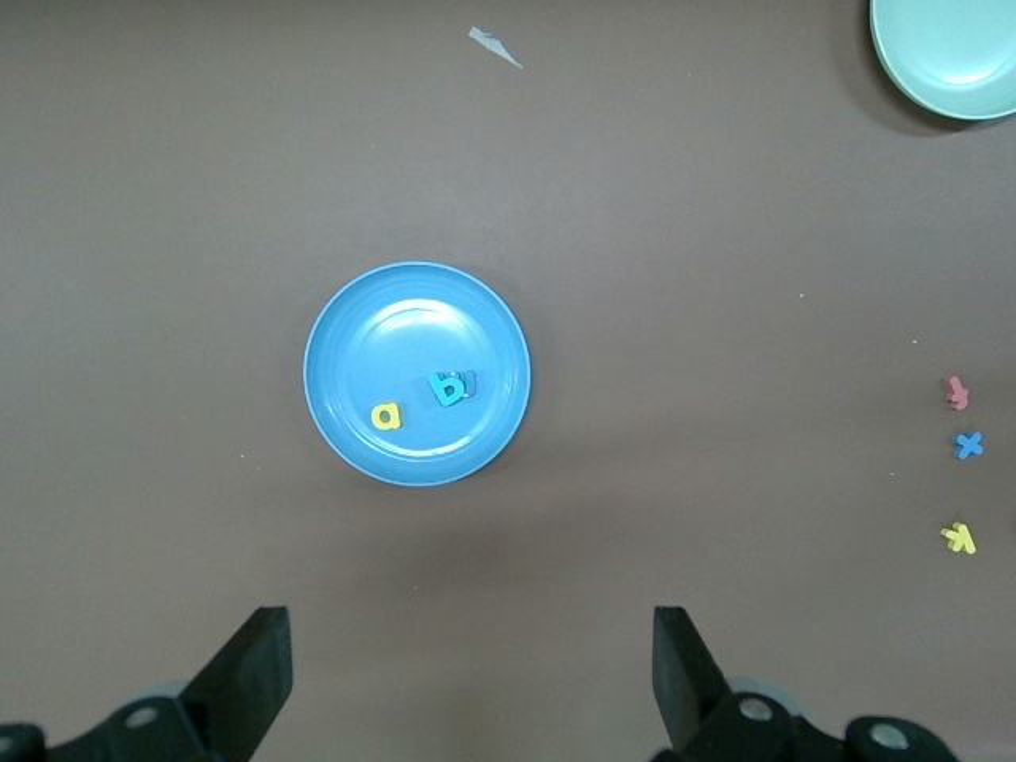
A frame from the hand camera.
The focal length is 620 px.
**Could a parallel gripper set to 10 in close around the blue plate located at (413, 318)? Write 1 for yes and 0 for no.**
1

